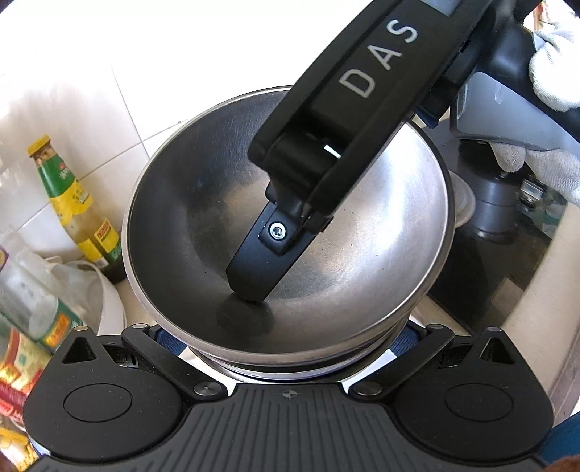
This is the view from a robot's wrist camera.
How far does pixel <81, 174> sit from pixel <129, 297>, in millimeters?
About 240 millimeters
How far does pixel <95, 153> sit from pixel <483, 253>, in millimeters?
About 604 millimeters
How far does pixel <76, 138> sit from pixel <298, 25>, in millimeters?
About 461 millimeters
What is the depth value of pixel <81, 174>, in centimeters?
About 36.1 centimeters
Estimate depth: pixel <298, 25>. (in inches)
About 15.9 inches
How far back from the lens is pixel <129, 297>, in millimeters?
About 348 millimeters
